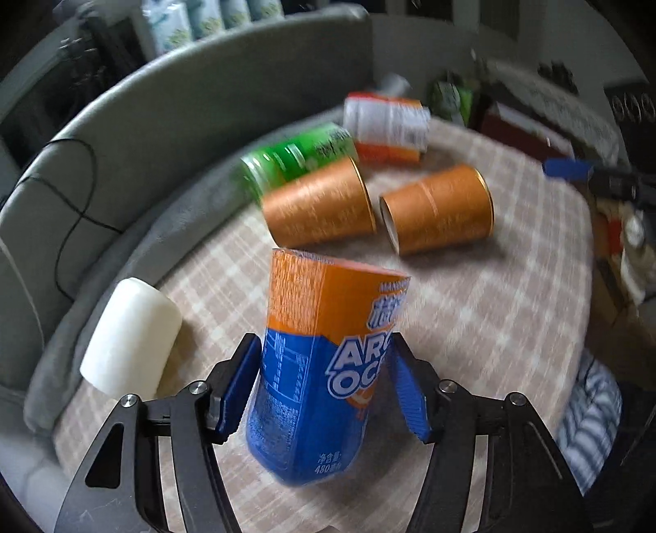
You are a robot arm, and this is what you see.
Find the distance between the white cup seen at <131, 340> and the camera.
roughly 145 mm

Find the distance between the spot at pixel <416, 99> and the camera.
roughly 514 mm

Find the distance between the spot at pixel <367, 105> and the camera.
roughly 234 mm

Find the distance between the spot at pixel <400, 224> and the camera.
roughly 184 mm

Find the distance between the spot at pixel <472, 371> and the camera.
roughly 157 mm

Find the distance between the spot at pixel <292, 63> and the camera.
roughly 253 mm

